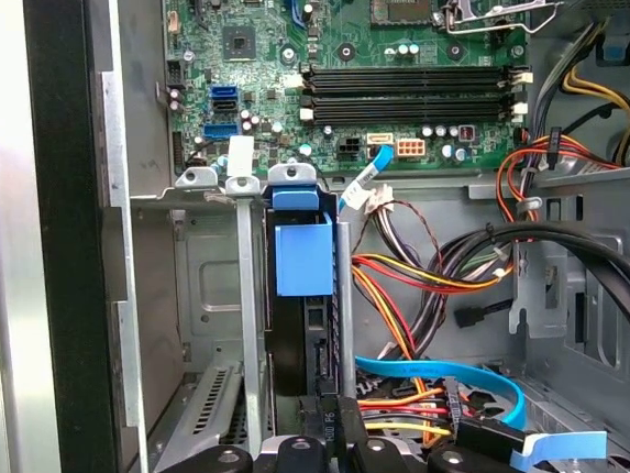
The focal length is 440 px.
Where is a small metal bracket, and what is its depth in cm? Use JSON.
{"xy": [284, 173], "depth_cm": 15.6}
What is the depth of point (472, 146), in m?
0.302
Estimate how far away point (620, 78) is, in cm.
31.2
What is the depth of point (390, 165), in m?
0.300
